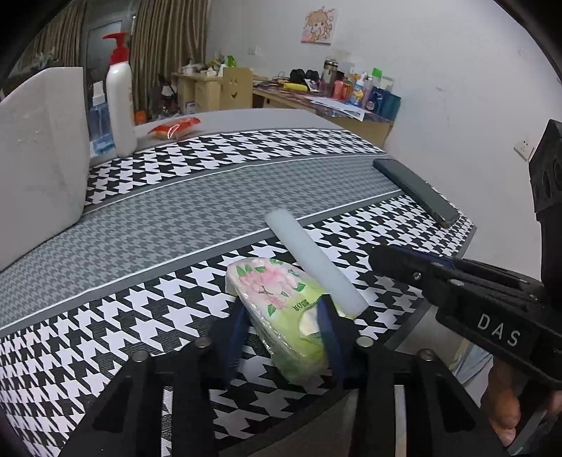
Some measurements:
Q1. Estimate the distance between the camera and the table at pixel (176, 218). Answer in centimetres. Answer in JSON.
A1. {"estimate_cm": 17.2}

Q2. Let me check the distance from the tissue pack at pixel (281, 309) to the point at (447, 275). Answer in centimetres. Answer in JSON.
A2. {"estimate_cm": 8.3}

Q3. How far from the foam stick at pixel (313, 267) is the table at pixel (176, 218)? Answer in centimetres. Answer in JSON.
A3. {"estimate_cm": 12.2}

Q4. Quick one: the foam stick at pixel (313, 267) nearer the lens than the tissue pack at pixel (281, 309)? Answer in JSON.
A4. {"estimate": false}

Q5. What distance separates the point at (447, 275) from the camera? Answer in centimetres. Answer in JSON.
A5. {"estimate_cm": 7.6}

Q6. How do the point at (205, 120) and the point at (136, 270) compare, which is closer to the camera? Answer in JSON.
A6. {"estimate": "point at (136, 270)"}

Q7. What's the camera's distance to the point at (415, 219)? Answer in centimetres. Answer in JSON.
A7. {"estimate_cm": 23.8}

